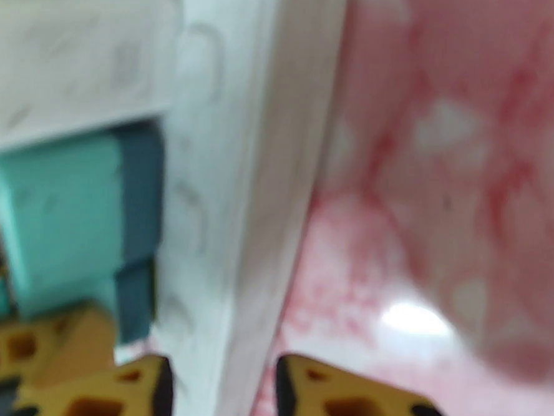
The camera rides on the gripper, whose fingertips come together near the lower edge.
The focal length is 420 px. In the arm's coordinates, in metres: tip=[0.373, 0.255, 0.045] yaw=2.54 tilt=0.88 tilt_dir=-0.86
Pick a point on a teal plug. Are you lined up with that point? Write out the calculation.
Teal plug: pixel (62, 219)
Spot straight below the gripper: (340, 311)
Error right in the picture ≈ -0.041 m
Error up in the picture ≈ 0.035 m
Picture right, in the arm's axes = (cos(yaw), sin(yaw)) = (cos(2.54), sin(2.54)) = (-0.824, 0.566)
Picture up, in the arm's axes = (-sin(yaw), cos(yaw)) = (-0.566, -0.824)
Move = error right × picture right + error up × picture up = -0.041 × (-0.824, 0.566) + 0.035 × (-0.566, -0.824) = (0.014, -0.052) m
Goal = tip + move = (0.373, 0.255) + (0.014, -0.052) = (0.387, 0.203) m
Length of the move = √(0.014² + (-0.052)²) = 0.054 m
Lined up (within 0.02 m)? 0.054 ≥ 0.02, so no
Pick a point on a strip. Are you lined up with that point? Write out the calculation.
Strip: pixel (249, 119)
Spot straight below the gripper: (340, 311)
Error right in the picture ≈ -0.008 m
Error up in the picture ≈ 0.059 m
Picture right, in the arm's axes = (cos(yaw), sin(yaw)) = (cos(2.54), sin(2.54)) = (-0.824, 0.566)
Picture up, in the arm's axes = (-sin(yaw), cos(yaw)) = (-0.566, -0.824)
Move = error right × picture right + error up × picture up = -0.008 × (-0.824, 0.566) + 0.059 × (-0.566, -0.824) = (-0.027, -0.053) m
Goal = tip + move = (0.373, 0.255) + (-0.027, -0.053) = (0.346, 0.202) m
Length of the move = √((-0.027)² + (-0.053)²) = 0.059 m
Lined up (within 0.02 m)? 0.059 ≥ 0.02, so no
